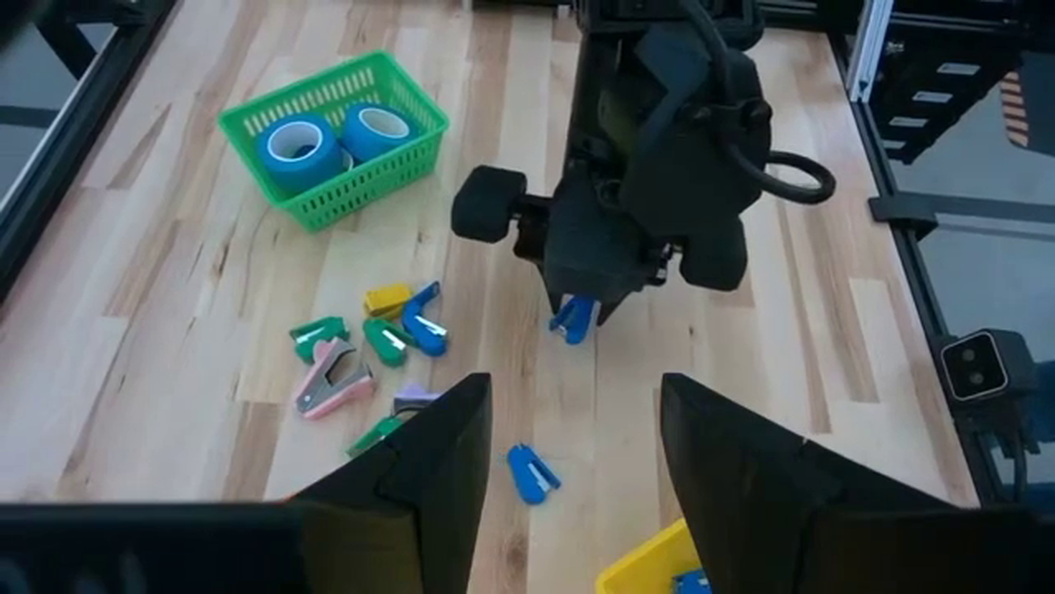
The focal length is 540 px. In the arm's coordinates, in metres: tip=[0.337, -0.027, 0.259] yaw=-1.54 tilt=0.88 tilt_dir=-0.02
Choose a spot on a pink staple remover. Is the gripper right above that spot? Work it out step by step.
Pink staple remover: pixel (320, 395)
Where the gripper would land: (527, 543)
Error right in the picture ≈ -0.144 m
Error up in the picture ≈ 0.091 m
Picture right, in the arm's axes = (cos(yaw), sin(yaw)) = (cos(-1.54), sin(-1.54)) = (0.031, -1.000)
Picture up, in the arm's axes = (-sin(yaw), cos(yaw)) = (1.000, 0.031)
Move = error right · picture right + error up · picture up = -0.144 · (0.031, -1.000) + 0.091 · (1.000, 0.031) = (0.087, 0.147) m
New position = tip + move = (0.337, -0.027) + (0.087, 0.147) = (0.424, 0.120) m
Distance to move = √(0.087² + 0.147²) = 0.171 m
Lined up (within 0.02 m)? 0.171 ≥ 0.02, so no
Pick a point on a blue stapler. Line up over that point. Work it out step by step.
Blue stapler: pixel (536, 479)
Where the gripper would land: (527, 543)
Error right in the picture ≈ 0.005 m
Error up in the picture ≈ 0.038 m
Picture right, in the arm's axes = (cos(yaw), sin(yaw)) = (cos(-1.54), sin(-1.54)) = (0.031, -1.000)
Picture up, in the arm's axes = (-sin(yaw), cos(yaw)) = (1.000, 0.031)
Move = error right · picture right + error up · picture up = 0.005 · (0.031, -1.000) + 0.038 · (1.000, 0.031) = (0.038, -0.004) m
New position = tip + move = (0.337, -0.027) + (0.038, -0.004) = (0.375, -0.031) m
Distance to move = √(0.038² + (-0.004)²) = 0.038 m
Lined up already (within 0.02 m)? 0.038 ≥ 0.02, so no
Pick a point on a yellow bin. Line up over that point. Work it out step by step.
Yellow bin: pixel (661, 560)
Where the gripper would land: (527, 543)
Error right in the picture ≈ 0.077 m
Error up in the picture ≈ -0.012 m
Picture right, in the arm's axes = (cos(yaw), sin(yaw)) = (cos(-1.54), sin(-1.54)) = (0.031, -1.000)
Picture up, in the arm's axes = (-sin(yaw), cos(yaw)) = (1.000, 0.031)
Move = error right · picture right + error up · picture up = 0.077 · (0.031, -1.000) + (-0.012) · (1.000, 0.031) = (-0.010, -0.077) m
New position = tip + move = (0.337, -0.027) + (-0.010, -0.077) = (0.327, -0.104) m
Distance to move = √((-0.010)² + (-0.077)²) = 0.078 m
Lined up already (within 0.02 m)? 0.078 ≥ 0.02, so no
